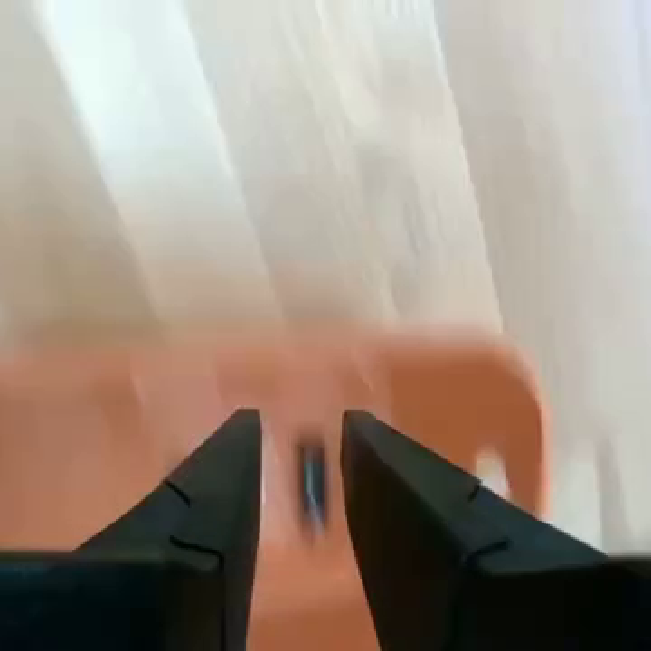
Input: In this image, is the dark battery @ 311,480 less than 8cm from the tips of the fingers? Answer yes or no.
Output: No
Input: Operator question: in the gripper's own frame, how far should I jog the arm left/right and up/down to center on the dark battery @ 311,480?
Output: Right: 1.5cm, down: 9.0cm
